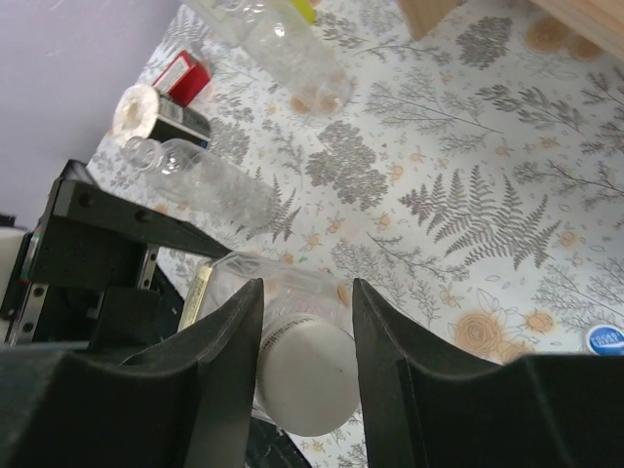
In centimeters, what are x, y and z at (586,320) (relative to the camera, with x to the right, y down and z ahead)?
(24.1, 7.2, 33.3)

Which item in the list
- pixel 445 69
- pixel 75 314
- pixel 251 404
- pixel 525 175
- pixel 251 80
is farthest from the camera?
pixel 251 80

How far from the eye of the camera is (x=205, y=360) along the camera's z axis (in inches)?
2.85

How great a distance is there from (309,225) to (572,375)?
1.492 ft

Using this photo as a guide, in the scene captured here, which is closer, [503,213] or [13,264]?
[13,264]

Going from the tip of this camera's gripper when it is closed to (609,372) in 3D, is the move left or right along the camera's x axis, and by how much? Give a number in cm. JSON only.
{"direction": "right", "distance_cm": 2.7}

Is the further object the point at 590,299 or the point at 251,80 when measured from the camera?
the point at 251,80

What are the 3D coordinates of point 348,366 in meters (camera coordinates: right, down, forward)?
(0.013, 0.044, 0.132)

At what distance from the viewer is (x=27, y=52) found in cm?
63.1

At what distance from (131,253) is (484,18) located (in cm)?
43.8

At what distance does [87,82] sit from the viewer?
2.351ft

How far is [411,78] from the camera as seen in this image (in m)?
0.453

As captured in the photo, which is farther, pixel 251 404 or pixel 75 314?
pixel 75 314

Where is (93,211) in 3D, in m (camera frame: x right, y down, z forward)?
(-0.124, -0.015, 0.216)

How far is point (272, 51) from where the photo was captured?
0.375 metres

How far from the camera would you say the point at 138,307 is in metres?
0.272

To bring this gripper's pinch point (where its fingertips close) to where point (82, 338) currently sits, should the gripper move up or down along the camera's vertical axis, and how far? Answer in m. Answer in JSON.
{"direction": "down", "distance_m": 0.046}

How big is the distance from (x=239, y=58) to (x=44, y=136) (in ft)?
1.385

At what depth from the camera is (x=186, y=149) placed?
37.9 cm

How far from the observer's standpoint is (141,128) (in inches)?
20.52

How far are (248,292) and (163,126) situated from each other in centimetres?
47.2

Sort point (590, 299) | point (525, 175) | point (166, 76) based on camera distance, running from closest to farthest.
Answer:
point (590, 299) < point (525, 175) < point (166, 76)

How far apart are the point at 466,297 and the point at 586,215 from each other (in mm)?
130

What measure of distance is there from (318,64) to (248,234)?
237 mm

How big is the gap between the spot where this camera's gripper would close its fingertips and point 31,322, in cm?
17.1

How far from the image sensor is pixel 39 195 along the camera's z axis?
0.781 meters

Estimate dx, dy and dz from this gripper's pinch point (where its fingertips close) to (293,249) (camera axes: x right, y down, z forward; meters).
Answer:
(-0.022, -0.005, 0.342)
